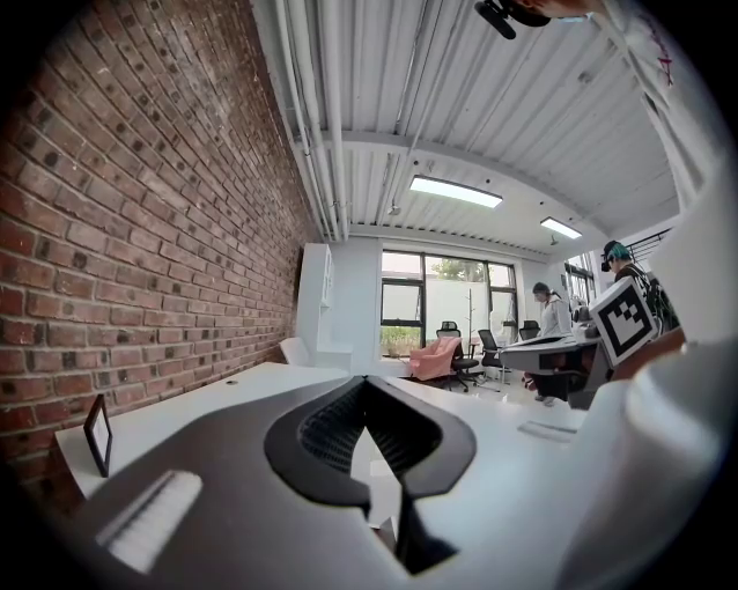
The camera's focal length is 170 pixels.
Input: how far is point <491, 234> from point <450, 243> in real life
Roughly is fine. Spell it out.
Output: Three feet.
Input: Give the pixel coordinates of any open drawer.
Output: Open drawer not found.
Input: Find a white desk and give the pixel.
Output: <224, 391>
